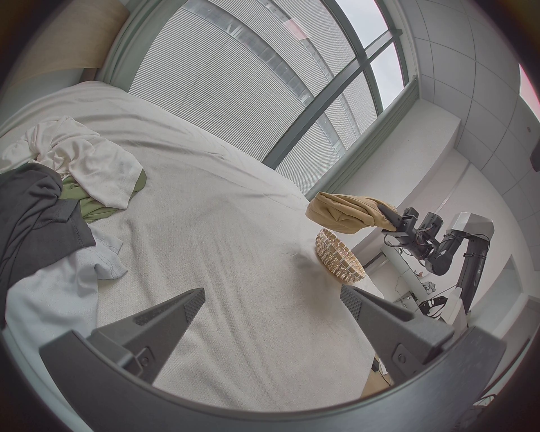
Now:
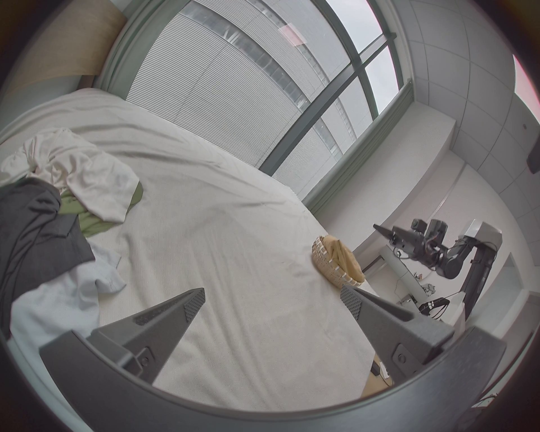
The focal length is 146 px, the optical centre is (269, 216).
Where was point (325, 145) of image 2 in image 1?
[328, 141]
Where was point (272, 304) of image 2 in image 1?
[277, 294]
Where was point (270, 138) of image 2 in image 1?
[274, 131]
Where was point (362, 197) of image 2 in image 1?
[365, 193]
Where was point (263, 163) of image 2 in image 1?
[266, 157]
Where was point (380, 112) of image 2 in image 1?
[385, 108]
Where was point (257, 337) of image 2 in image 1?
[262, 327]
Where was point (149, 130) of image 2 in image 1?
[152, 121]
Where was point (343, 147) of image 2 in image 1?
[347, 142]
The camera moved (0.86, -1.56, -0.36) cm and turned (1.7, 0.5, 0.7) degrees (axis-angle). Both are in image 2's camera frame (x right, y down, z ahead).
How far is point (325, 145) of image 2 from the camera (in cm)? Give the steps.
Same point in image 1: (328, 141)
Lens distortion: too large to triangulate
Estimated depth: about 150.5 cm
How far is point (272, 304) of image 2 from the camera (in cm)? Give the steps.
Same point in image 1: (277, 294)
Lens distortion: too large to triangulate
Estimated depth: about 28.8 cm
